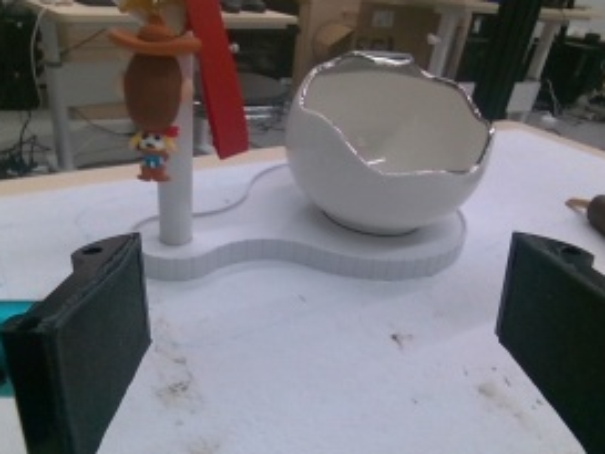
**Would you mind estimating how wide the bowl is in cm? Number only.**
12.7

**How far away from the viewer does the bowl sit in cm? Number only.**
37.9

